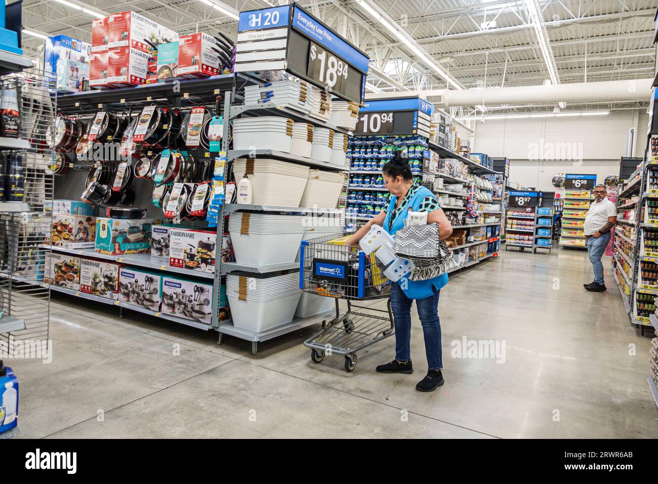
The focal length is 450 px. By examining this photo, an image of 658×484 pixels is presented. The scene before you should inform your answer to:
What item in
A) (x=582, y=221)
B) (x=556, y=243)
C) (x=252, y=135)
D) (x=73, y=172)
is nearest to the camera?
(x=252, y=135)

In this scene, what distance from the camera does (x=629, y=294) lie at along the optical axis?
5734 mm

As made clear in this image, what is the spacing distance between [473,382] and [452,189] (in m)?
5.33

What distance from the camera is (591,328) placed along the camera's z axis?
5102 mm

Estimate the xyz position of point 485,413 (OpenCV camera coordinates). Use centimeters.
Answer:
(98, 108, 280)

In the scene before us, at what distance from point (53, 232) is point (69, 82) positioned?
5.59ft

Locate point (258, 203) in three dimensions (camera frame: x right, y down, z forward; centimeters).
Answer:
(-57, -31, 361)

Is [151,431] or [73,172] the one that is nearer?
[151,431]

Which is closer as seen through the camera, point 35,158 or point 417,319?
point 35,158

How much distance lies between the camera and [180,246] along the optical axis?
402cm

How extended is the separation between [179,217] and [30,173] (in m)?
1.84

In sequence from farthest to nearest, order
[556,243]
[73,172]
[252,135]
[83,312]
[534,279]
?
[556,243], [534,279], [73,172], [83,312], [252,135]

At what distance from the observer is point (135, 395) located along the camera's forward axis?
277cm

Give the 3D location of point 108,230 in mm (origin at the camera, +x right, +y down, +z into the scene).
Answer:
(-2248, -116, 4539)

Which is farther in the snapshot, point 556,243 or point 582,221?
point 556,243

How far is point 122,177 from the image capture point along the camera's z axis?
490 centimetres

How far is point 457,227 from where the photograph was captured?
8328 millimetres

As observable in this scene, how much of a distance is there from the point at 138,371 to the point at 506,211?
1443 cm

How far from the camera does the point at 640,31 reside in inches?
496

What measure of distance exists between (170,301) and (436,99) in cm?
1300

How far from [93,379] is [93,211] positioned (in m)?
2.69

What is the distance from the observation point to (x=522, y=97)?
1402 cm

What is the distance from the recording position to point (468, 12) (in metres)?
11.7
